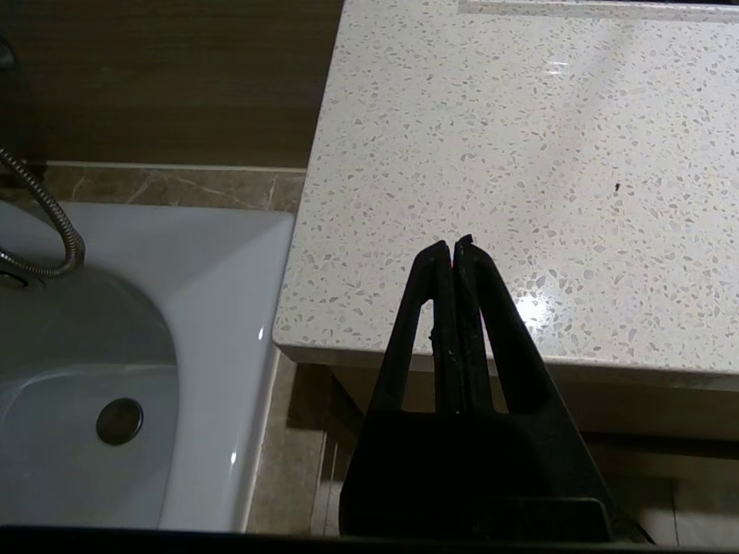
[request] Give me the range from the camera to the bathtub located at (71, 385). (in m)
[reply] 0.927 m or so.
[request] Give me the range from the camera to pixel (35, 65). (in m)
[reply] 0.530 m or so.
[request] Give me the range from the camera to pixel (169, 201). (in m)
[reply] 0.632 m or so.
[request] Give me the range from the camera to pixel (718, 118). (in m)
[reply] 0.299 m or so.
[request] Give me the range from the camera to pixel (66, 360). (in m)
[reply] 0.881 m or so.
